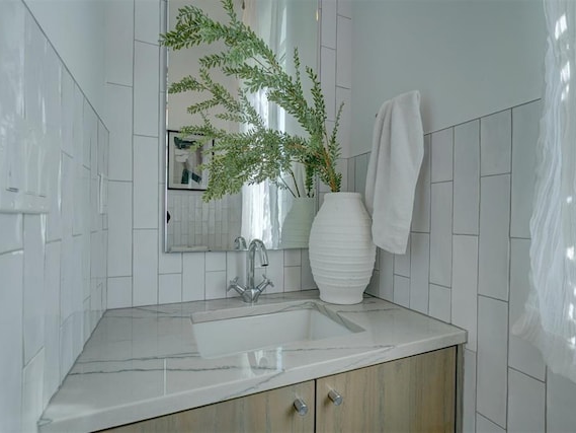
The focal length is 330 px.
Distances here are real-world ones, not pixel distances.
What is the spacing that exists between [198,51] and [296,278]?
0.94 metres

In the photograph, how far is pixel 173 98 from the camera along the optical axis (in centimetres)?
117

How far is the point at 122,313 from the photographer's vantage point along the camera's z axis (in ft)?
3.52

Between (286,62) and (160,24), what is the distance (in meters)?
0.49

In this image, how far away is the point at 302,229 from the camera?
1382 millimetres

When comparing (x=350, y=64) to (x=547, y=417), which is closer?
(x=547, y=417)

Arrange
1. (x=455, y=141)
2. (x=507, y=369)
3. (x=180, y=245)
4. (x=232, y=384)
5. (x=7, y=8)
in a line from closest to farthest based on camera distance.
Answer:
(x=7, y=8), (x=232, y=384), (x=507, y=369), (x=455, y=141), (x=180, y=245)

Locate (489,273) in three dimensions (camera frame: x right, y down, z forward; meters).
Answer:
(0.53, 0.15, 0.87)

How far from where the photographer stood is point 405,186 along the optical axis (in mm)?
991

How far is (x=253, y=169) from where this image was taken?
1097mm

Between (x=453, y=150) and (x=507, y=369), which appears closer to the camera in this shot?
(x=507, y=369)

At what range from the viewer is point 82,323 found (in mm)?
774

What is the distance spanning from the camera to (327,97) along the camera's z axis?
1446mm

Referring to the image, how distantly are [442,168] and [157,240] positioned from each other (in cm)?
97

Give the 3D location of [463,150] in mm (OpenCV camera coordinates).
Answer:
(505, -190, 946)

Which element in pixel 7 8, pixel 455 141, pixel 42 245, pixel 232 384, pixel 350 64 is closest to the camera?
pixel 7 8

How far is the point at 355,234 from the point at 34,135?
2.90ft

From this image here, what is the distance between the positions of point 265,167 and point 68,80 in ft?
1.92

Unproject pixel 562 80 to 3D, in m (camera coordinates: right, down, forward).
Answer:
(0.54, -0.27, 0.64)

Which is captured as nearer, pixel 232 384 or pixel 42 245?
pixel 42 245

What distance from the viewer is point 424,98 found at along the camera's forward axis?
1.08 metres

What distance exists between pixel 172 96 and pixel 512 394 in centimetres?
134

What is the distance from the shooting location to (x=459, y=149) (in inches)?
37.8
